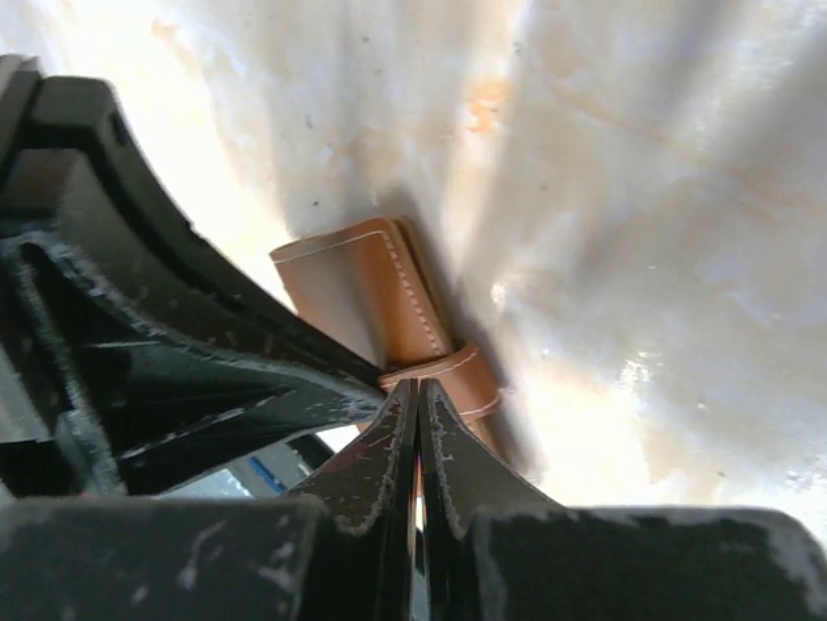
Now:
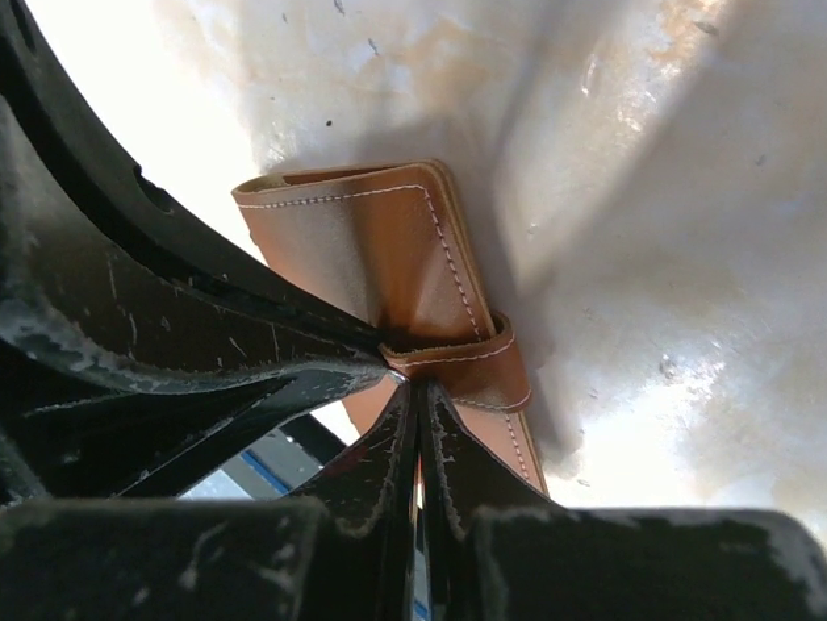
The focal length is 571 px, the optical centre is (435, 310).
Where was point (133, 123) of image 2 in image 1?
[204, 222]
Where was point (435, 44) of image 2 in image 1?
[363, 140]
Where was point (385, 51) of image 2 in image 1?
[337, 150]
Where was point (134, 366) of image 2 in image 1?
[136, 309]
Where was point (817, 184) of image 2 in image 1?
[579, 198]
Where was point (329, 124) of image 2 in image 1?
[315, 204]
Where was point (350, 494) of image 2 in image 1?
on the gripper
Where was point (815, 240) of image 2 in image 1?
[592, 237]
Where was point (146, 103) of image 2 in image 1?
[211, 206]
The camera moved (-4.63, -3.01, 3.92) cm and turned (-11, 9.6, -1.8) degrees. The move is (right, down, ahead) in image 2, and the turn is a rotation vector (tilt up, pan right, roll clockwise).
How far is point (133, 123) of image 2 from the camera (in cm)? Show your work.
Same point in image 1: (204, 222)
Lens distortion: small
Corrected for the turn = (204, 222) rotated by (11, -9.6, 1.8) degrees = (72, 81)
Shift in x = 72 − 133 = -61 px
Pixels from centre = 72 − 435 = -363 px
Depth = (focal length × move right − pixels from centre × move ahead) ÷ shift = (571 × (-4.63) − (-363) × 3.92) ÷ (-61) = (-2643.73 − (-1422.96)) ÷ (-61) = -1220.77 ÷ (-61) = 20.0 cm
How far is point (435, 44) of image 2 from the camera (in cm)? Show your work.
Same point in image 1: (363, 140)
Lens distortion: small
Corrected for the turn = (363, 140) rotated by (11, -9.6, 1.8) degrees = (260, -2)
Shift in x = 260 − 435 = -175 px
Pixels from centre = 260 − 435 = -175 px
Depth = (focal length × move right − pixels from centre × move ahead) ÷ shift = (571 × (-4.63) − (-175) × 3.92) ÷ (-175) = (-2643.73 − (-686)) ÷ (-175) = -1957.73 ÷ (-175) = 11.2 cm
